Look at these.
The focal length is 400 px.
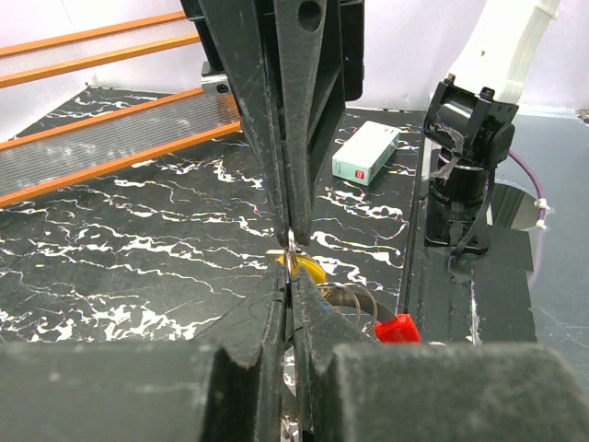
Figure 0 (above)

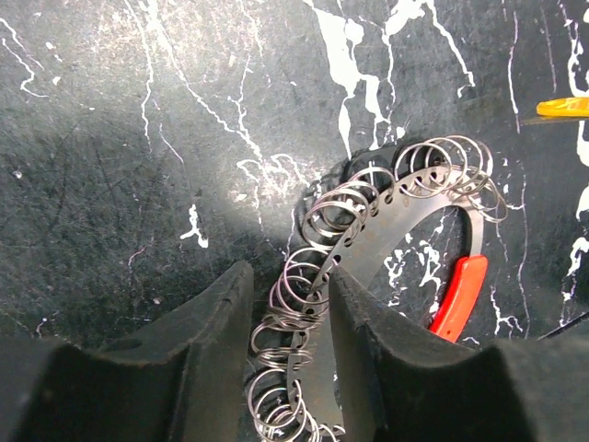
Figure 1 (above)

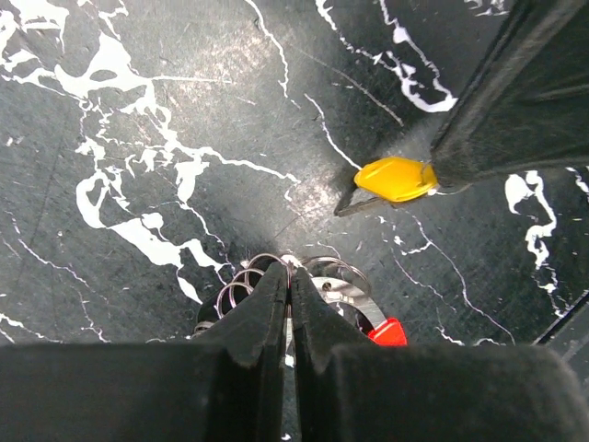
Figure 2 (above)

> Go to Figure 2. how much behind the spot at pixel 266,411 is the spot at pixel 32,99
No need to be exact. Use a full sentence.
The front-to-back separation from the spot at pixel 266,411 back to the spot at pixel 32,99 is 9 centimeters.
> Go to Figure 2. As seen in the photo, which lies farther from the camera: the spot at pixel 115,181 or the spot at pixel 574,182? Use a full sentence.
Given the spot at pixel 115,181 and the spot at pixel 574,182, the farther one from the lens is the spot at pixel 574,182.
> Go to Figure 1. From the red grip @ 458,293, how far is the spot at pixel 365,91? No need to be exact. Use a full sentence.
In the real scene, the red grip @ 458,293 and the spot at pixel 365,91 are separated by 11 centimeters, point to point.
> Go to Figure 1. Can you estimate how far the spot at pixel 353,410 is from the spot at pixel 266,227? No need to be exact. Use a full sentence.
Measured in 3D, the distance from the spot at pixel 266,227 to the spot at pixel 353,410 is 8 centimeters.
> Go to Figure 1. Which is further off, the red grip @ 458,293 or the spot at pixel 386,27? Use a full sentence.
Between the red grip @ 458,293 and the spot at pixel 386,27, the object deeper in the scene is the red grip @ 458,293.
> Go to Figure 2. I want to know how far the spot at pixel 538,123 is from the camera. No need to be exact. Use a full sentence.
Seen from the camera, the spot at pixel 538,123 lies at a depth of 11 centimeters.
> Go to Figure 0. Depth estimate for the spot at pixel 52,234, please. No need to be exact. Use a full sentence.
By my estimate, the spot at pixel 52,234 is 51 centimeters from the camera.
